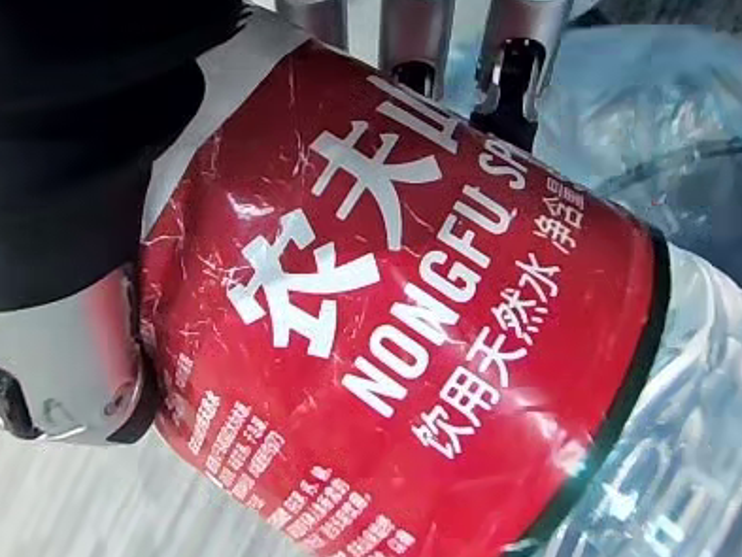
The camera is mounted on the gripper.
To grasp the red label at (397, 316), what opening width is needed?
0.065 m
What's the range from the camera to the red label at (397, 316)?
0.074 m
